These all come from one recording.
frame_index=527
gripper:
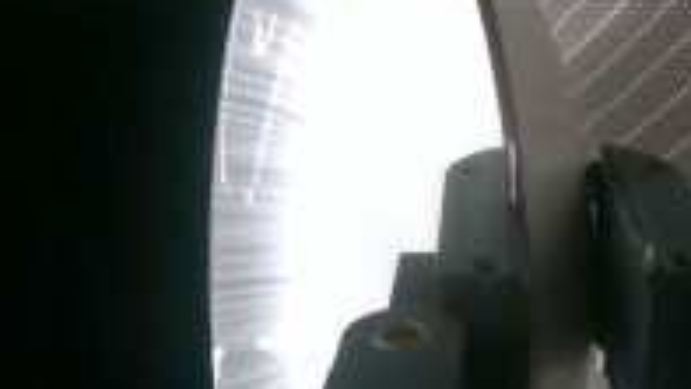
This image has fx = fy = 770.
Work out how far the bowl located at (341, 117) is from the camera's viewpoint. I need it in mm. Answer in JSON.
{"value_mm": 221}

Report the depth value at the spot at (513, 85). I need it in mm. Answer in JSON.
{"value_mm": 90}

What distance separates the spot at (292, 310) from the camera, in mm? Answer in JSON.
{"value_mm": 244}

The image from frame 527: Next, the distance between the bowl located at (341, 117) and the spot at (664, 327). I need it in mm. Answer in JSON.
{"value_mm": 157}

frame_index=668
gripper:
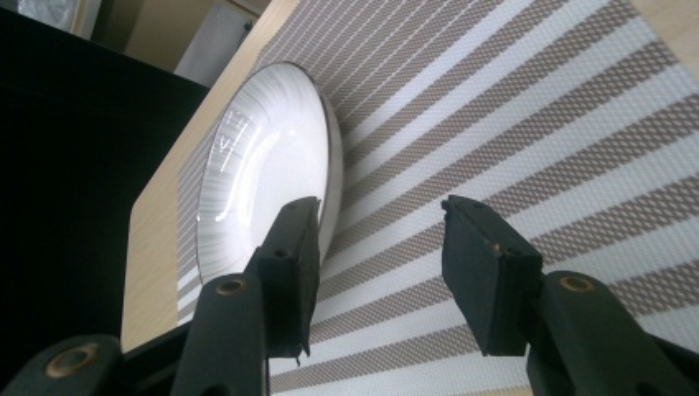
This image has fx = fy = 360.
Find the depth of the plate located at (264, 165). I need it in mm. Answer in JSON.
{"value_mm": 289}

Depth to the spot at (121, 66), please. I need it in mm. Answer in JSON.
{"value_mm": 1184}

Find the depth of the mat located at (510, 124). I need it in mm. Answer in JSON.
{"value_mm": 151}

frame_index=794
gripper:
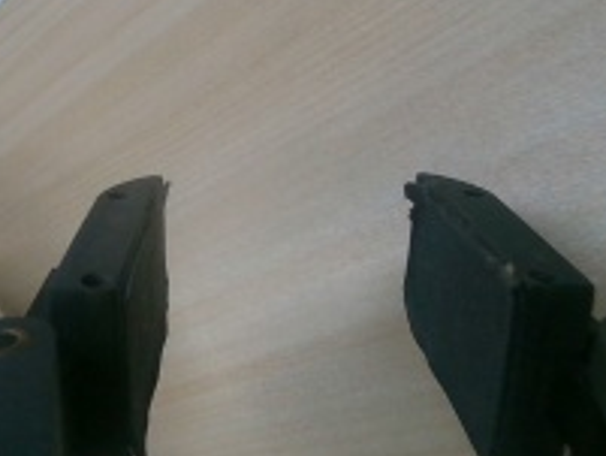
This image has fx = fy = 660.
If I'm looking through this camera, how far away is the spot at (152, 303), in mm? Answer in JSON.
{"value_mm": 90}

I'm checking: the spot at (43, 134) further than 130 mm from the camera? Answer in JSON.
{"value": true}

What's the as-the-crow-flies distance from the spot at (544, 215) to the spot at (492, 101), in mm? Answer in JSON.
{"value_mm": 23}

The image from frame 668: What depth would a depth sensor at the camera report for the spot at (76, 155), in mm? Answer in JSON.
{"value_mm": 1222}

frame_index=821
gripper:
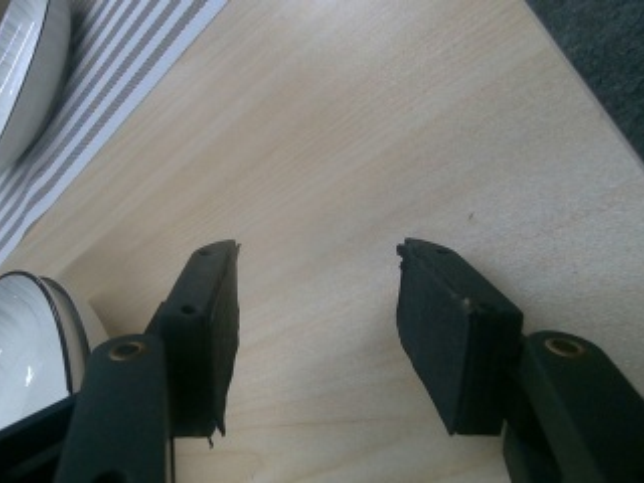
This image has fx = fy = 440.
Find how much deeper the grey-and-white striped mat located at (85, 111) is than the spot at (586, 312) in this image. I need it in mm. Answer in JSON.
{"value_mm": 190}

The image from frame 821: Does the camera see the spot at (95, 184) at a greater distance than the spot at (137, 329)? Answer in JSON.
{"value": true}

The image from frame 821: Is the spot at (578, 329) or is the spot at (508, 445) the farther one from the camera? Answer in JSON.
{"value": "spot at (578, 329)"}

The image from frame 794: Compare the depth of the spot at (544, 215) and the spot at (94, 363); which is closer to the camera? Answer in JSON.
{"value": "spot at (94, 363)"}

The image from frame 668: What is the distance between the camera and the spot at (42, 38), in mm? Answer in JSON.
{"value_mm": 1065}

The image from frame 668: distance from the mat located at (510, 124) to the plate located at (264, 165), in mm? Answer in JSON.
{"value_mm": 194}

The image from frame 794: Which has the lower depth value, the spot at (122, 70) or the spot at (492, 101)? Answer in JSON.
{"value": "spot at (492, 101)"}

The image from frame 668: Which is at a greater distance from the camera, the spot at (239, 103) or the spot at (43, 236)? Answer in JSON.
{"value": "spot at (43, 236)"}

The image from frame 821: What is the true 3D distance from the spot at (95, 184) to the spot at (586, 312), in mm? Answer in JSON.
{"value_mm": 255}

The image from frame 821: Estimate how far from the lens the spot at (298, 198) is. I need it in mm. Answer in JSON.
{"value_mm": 152}

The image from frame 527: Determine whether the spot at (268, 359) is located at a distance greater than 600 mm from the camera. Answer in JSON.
{"value": false}

